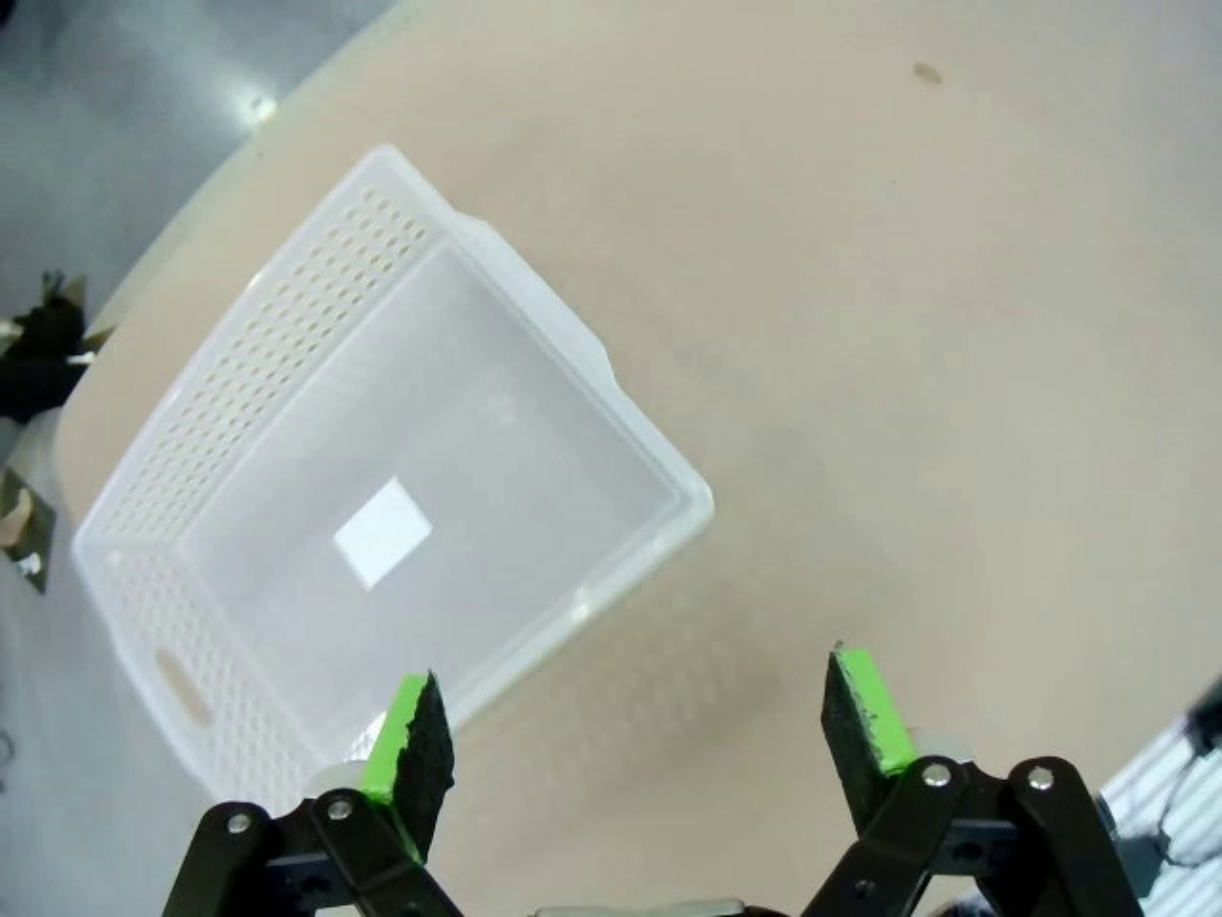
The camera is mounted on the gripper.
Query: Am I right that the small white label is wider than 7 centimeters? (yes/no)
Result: No.
